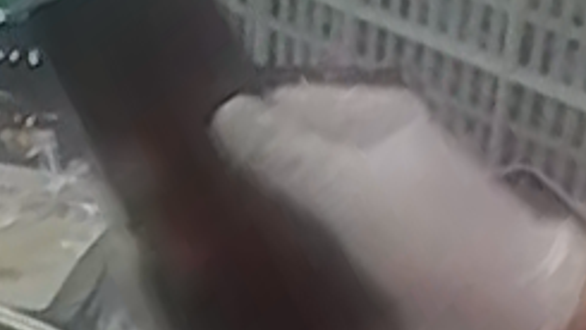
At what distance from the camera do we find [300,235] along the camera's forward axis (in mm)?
484

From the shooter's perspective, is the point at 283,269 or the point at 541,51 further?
the point at 541,51

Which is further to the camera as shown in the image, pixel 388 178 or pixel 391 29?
pixel 391 29

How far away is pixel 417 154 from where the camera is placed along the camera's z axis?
0.491 metres

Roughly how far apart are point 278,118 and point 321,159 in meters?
0.020

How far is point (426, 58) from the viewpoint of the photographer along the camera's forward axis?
106.2cm

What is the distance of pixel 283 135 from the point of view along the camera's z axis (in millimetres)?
478

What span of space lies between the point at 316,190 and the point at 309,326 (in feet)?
0.168

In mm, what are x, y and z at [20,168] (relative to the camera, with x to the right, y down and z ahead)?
(-176, 2, 920)

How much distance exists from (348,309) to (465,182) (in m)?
0.060

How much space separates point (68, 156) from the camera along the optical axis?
3.019 feet

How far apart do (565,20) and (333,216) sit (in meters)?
0.535

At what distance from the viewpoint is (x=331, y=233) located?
48.5 cm

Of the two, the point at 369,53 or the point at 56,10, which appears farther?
the point at 369,53

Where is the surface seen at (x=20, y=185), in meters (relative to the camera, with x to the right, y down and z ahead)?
(-0.174, 0.013, 0.910)

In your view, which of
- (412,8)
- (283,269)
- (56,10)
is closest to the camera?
(56,10)

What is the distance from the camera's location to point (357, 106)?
0.494 meters

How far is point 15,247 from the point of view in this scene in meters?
0.812

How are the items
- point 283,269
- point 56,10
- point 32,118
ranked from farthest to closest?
1. point 32,118
2. point 283,269
3. point 56,10

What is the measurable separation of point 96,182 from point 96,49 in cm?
46.8

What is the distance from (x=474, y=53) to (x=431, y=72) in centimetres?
4.0

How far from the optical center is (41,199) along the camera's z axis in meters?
0.894

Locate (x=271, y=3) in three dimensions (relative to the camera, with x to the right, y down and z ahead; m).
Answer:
(-0.017, -0.124, 1.102)
